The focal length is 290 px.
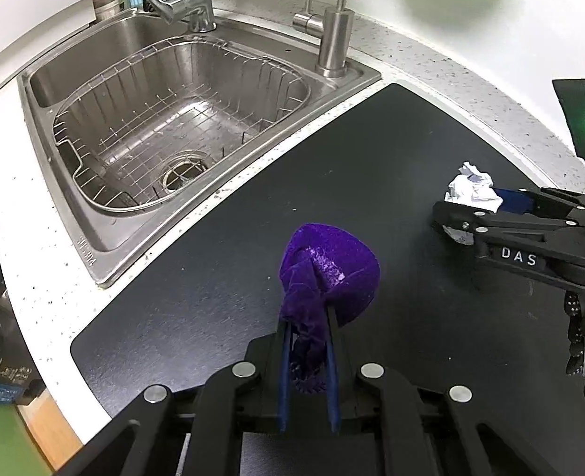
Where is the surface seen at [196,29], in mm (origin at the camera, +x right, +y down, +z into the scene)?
(-176, -373, 396)

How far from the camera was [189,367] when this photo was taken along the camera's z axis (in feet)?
0.51

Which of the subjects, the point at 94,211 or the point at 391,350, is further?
the point at 94,211

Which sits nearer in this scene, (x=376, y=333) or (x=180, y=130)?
(x=376, y=333)

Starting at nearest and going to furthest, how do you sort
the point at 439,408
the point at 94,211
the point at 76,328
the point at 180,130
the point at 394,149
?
the point at 439,408, the point at 76,328, the point at 94,211, the point at 394,149, the point at 180,130

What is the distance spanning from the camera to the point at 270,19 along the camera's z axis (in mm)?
423

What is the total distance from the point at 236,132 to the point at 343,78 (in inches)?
8.15

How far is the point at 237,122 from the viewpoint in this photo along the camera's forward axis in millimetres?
452

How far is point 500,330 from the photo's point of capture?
0.18 m

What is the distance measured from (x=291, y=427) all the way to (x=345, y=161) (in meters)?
0.21

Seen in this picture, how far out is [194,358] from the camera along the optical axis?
0.16 metres

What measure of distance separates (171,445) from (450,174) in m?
0.30

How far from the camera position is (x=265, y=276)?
0.623 feet

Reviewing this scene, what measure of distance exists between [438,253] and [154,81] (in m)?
0.50

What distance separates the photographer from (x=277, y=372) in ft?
0.27

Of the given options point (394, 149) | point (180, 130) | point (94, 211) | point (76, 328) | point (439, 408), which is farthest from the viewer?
point (180, 130)

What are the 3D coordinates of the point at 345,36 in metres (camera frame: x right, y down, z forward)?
(0.060, -0.242, 0.280)

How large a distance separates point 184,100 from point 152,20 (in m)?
0.33

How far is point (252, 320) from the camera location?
0.574 ft

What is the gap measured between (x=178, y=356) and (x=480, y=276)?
0.23 meters

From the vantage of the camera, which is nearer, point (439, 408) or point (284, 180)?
point (439, 408)

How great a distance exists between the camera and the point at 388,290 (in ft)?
0.62

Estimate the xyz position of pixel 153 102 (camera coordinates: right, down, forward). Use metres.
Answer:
(-0.250, -0.242, 0.431)
